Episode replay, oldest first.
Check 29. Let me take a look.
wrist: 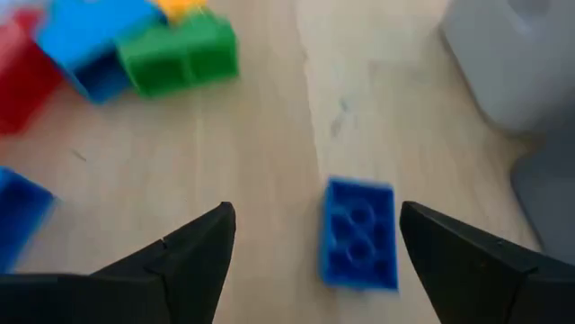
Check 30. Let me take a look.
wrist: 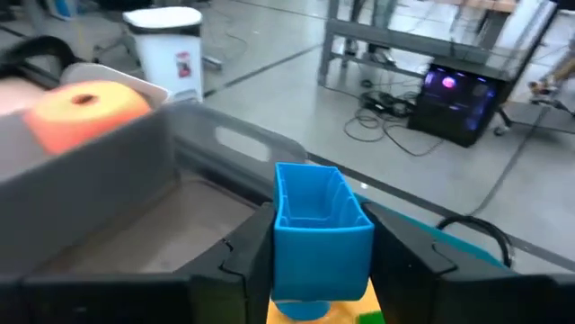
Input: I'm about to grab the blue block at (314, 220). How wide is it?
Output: approx. 2.9 cm
